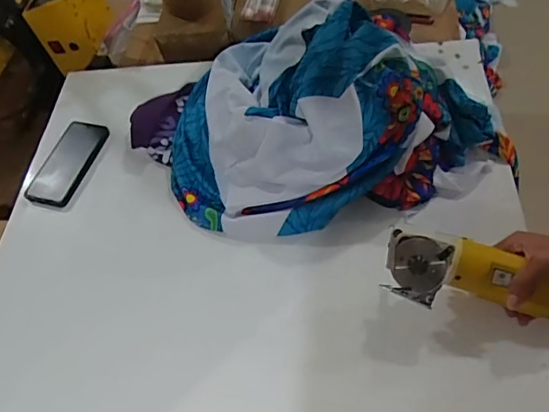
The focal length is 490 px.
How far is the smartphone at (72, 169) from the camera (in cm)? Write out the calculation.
Edges: (92, 124), (42, 204)
Physical size across the line of sight ≈ 16.7 cm
Apparent size = √((92 − 42)² + (204 − 124)²) = 94 px
Depth = focal length × physical size / apparent size = 490 × 16.7 / 94 = 87.1 cm
